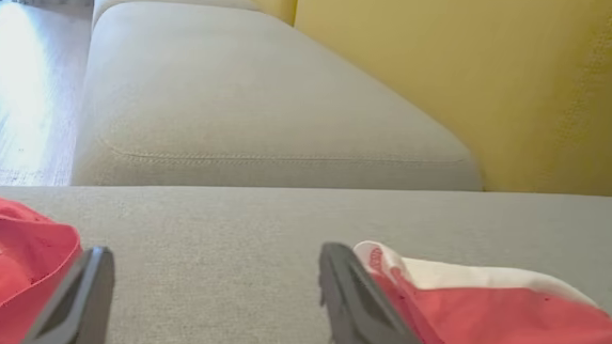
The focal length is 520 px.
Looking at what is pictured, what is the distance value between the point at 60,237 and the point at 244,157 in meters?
0.40

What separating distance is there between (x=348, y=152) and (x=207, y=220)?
0.34 meters

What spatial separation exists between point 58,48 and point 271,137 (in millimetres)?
2059

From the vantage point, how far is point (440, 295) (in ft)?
0.81

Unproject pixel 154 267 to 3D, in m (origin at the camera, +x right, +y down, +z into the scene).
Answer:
(-0.101, 0.064, 0.336)

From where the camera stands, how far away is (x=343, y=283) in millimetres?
94

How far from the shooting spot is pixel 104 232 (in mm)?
366

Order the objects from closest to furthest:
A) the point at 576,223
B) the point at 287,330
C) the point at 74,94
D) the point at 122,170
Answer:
the point at 287,330 < the point at 576,223 < the point at 122,170 < the point at 74,94

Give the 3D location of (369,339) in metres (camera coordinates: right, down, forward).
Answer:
(0.010, 0.026, 0.080)

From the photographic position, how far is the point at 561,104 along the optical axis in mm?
749

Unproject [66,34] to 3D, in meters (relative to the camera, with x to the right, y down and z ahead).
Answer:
(-1.230, -0.718, 2.592)

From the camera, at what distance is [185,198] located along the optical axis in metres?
0.45

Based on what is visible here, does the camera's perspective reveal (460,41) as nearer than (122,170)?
No

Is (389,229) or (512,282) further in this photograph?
(389,229)

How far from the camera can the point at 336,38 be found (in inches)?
54.59

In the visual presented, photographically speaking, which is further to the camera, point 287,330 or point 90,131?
point 90,131

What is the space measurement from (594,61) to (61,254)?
2.243 ft

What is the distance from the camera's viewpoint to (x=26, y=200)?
1.318ft

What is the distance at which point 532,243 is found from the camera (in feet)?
1.50

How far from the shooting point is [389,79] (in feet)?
3.67

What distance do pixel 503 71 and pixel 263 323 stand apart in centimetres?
65.2

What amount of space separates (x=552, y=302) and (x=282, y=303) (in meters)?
0.14

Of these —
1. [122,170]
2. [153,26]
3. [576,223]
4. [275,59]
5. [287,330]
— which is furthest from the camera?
[153,26]
